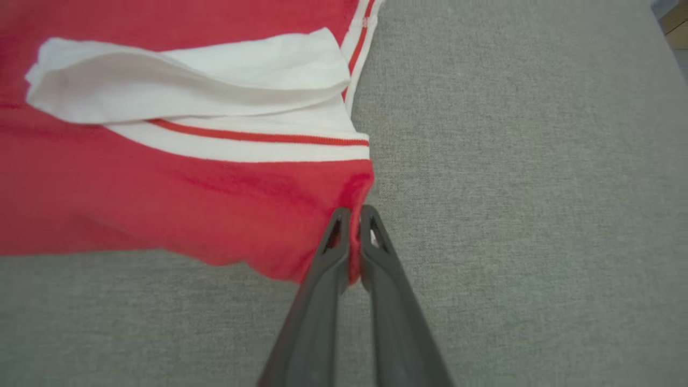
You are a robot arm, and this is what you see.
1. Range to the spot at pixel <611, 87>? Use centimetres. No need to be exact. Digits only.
18
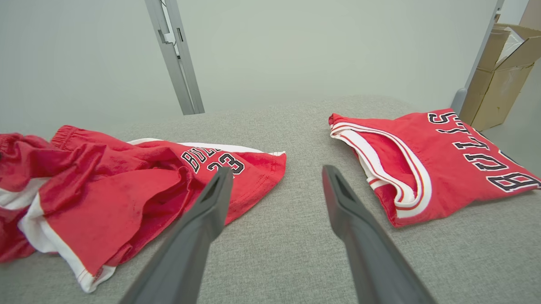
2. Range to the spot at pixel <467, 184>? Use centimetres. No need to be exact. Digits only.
23
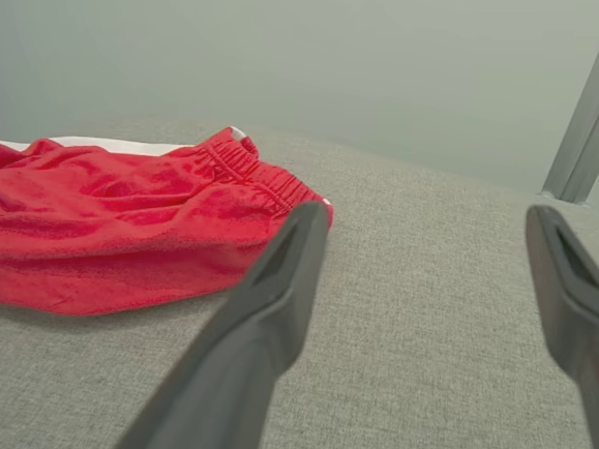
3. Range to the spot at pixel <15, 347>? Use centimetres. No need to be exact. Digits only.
26
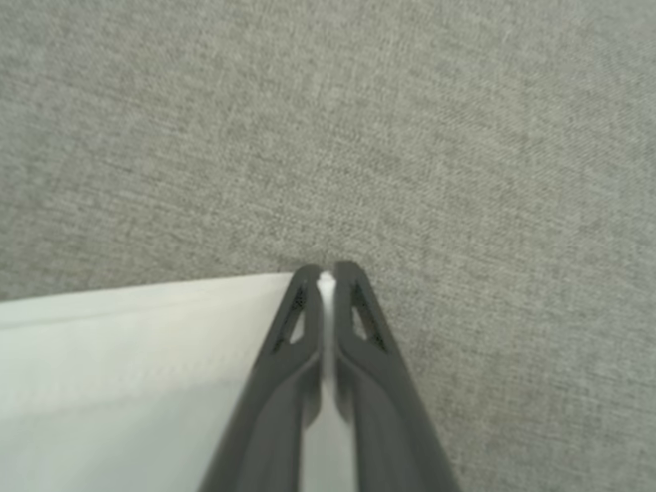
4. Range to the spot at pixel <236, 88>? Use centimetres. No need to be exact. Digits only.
10
